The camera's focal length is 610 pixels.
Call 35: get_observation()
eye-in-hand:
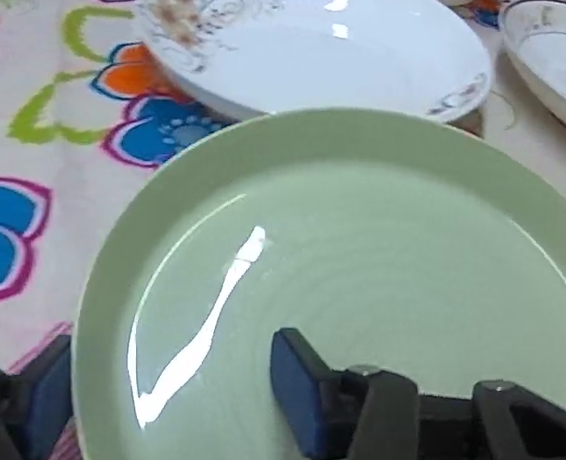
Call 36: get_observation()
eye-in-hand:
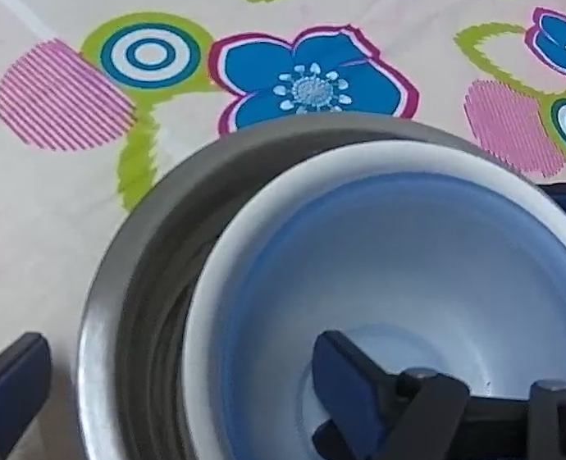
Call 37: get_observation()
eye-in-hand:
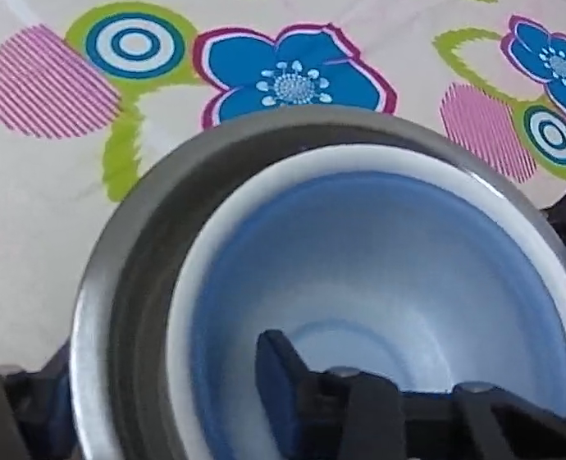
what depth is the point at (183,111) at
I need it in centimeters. Looks like 21.9 cm.
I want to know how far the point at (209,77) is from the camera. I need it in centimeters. Its depth is about 23.1 cm.
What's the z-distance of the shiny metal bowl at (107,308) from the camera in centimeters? Close to 12.0 cm.
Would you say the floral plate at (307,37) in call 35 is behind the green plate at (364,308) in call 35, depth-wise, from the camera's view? Yes.
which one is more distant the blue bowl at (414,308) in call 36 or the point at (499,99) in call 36 That's the point at (499,99) in call 36.
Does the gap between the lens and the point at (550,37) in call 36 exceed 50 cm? No.
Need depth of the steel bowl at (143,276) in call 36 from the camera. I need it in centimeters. The depth is 12.7 cm.
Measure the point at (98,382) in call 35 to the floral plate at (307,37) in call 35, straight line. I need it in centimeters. Approximately 25.4 cm.
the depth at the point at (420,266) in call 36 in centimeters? 16.9 cm.
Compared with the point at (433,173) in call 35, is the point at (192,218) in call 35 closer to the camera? Yes.
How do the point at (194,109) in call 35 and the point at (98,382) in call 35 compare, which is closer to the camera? the point at (98,382) in call 35
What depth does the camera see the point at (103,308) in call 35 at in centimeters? That's 15.0 cm.
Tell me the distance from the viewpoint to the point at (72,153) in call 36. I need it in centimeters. Maybe 19.8 cm.
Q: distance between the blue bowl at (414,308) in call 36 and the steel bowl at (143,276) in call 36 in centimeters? Around 8.3 cm.
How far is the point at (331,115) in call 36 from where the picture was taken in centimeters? Looks like 16.2 cm.
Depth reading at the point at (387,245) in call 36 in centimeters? It's 16.4 cm away.
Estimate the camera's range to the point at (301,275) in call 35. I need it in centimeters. It's 17.6 cm away.
